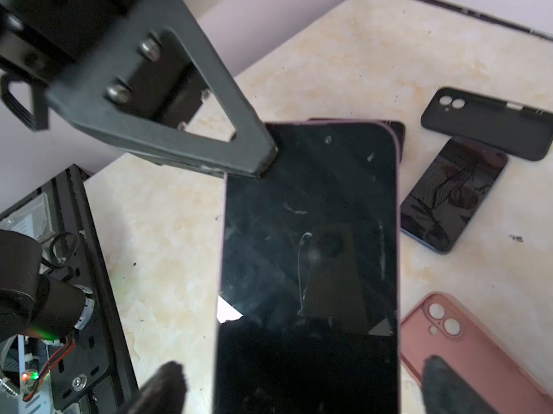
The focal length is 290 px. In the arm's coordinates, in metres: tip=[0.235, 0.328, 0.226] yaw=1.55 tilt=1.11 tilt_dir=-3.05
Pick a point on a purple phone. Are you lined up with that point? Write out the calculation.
Purple phone: at (307, 276)
Where the gripper would land if it went straight down: (304, 378)
Gap right in the image ≈ 0.004 m
Gap up in the image ≈ 0.029 m
Image right, in the arm's axes = (cos(yaw), sin(yaw)) = (cos(1.55), sin(1.55)) = (0.021, 1.000)
Image up, in the arm's axes = (-sin(yaw), cos(yaw)) = (-1.000, 0.021)
Move = gap right × image right + gap up × image up = 0.004 × (0.021, 1.000) + 0.029 × (-1.000, 0.021) = (-0.029, 0.005) m
Goal = tip + move = (0.235, 0.328) + (-0.029, 0.005) = (0.206, 0.333) m
Distance to move = √((-0.029)² + 0.005²) = 0.029 m
Lined up (within 0.02 m)? 0.029 ≥ 0.02, so no
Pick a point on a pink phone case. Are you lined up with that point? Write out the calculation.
Pink phone case: at (499, 388)
Where the gripper would land if it went straight down: (304, 378)
Gap right in the image ≈ 0.127 m
Gap up in the image ≈ 0.012 m (as if seen from straight overhead; perspective puts the point's pixel below the landing spot)
Image right, in the arm's axes = (cos(yaw), sin(yaw)) = (cos(1.55), sin(1.55)) = (0.021, 1.000)
Image up, in the arm's axes = (-sin(yaw), cos(yaw)) = (-1.000, 0.021)
Move = gap right × image right + gap up × image up = 0.127 × (0.021, 1.000) + 0.012 × (-1.000, 0.021) = (-0.009, 0.127) m
Goal = tip + move = (0.235, 0.328) + (-0.009, 0.127) = (0.226, 0.455) m
Distance to move = √((-0.009)² + 0.127²) = 0.127 m
Lined up (within 0.02 m)? 0.127 ≥ 0.02, so no
